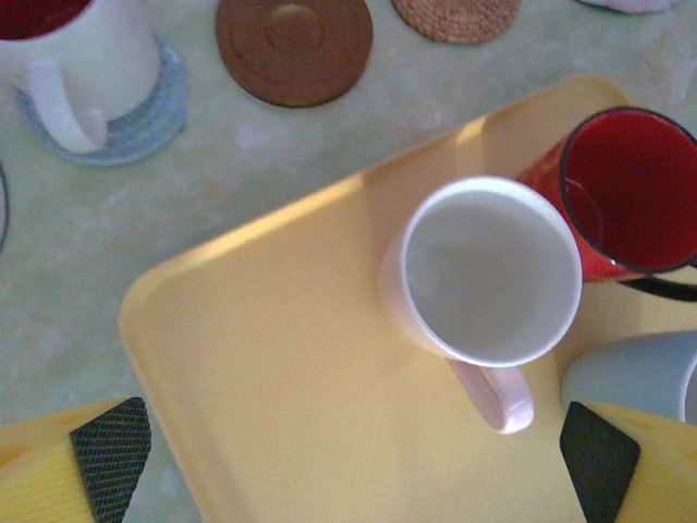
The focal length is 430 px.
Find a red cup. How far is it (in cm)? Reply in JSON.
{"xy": [632, 191], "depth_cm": 26.4}
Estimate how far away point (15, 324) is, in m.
0.25
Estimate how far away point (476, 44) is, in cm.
31.9
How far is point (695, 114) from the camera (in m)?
0.33
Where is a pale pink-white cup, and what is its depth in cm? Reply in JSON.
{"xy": [490, 274], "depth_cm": 24.0}
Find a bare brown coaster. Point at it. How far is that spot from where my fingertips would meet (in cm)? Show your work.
Where the fingertips would meet: pixel (353, 395), depth ≈ 9.5 cm
Bare brown coaster: pixel (292, 45), depth ≈ 29.5 cm
Ahead = object depth − fingertip depth = 29.5 − 9.5 = 20.0 cm
Right of the fingertips ≈ -4.0 cm
Down from the fingertips ≈ -17.9 cm
Total distance = √(ahead² + right² + down²) = √(20.0² + (-4.0)² + (-17.9)²) = 27.1 cm
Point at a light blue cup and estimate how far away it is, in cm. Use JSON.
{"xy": [643, 376], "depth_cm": 20.3}
